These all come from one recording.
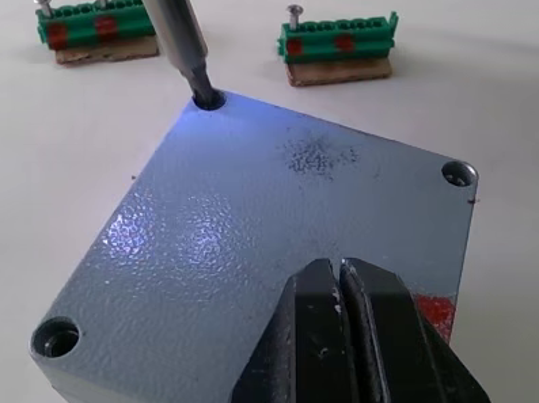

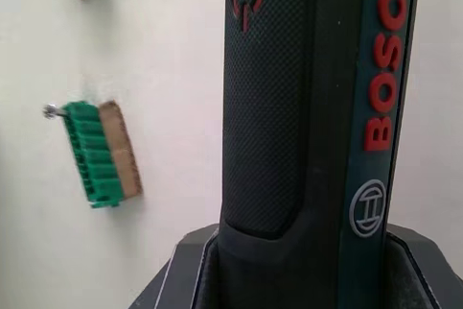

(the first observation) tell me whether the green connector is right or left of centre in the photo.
right

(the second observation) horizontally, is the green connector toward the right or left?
left

